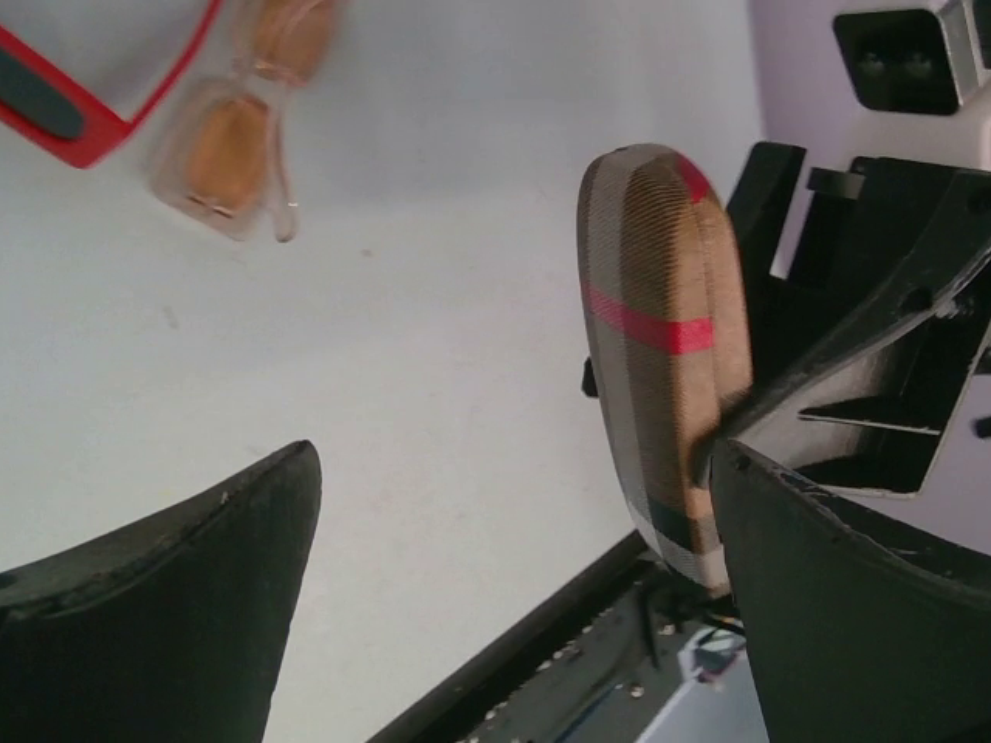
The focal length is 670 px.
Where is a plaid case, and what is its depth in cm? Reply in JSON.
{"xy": [655, 243], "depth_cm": 16.8}
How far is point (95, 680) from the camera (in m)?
0.07
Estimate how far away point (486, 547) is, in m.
0.41
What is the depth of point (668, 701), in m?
0.56
